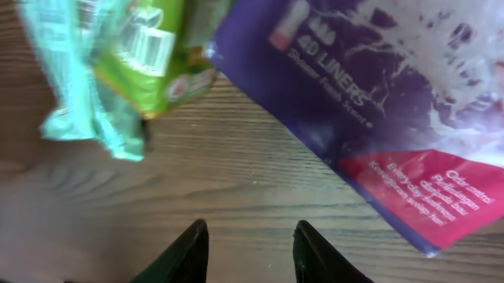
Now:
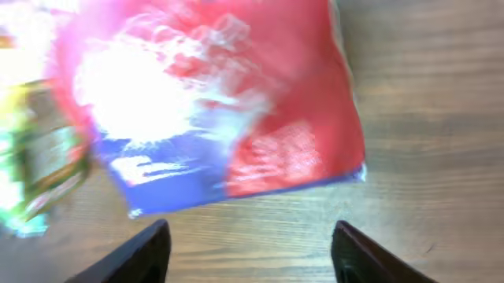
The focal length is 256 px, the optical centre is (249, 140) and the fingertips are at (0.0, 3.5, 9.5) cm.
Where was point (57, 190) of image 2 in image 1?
[194, 82]
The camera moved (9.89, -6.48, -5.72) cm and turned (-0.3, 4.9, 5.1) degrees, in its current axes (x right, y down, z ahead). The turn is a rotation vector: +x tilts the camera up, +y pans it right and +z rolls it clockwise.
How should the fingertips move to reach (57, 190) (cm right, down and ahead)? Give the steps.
Same point in image 1: (194, 82)
Lens distortion: small
With the camera's turn undone = (194, 82) rotated by (0.3, -4.9, -5.1) degrees = (165, 85)
Shift in x = 165 - 57 = 108 px
Pixels from centre = 165 - 249 = -84 px
Depth = (focal length · move right - pixels from centre · move ahead) / shift = (256 · 9.89 - (-84) · (-5.72)) / 108 = (2531.84 - 480.48) / 108 = 2051.36 / 108 = 19.0 cm
Right of the camera ≈ -14.4 cm
Down from the camera ≈ 3.8 cm
From the fingertips = (right, down, depth) - fingertips = (-14.4, 3.8, 19.0) - (0.0, 3.5, 9.5) = (-14.4, 0.3, 9.5) cm
Between the fingers? no
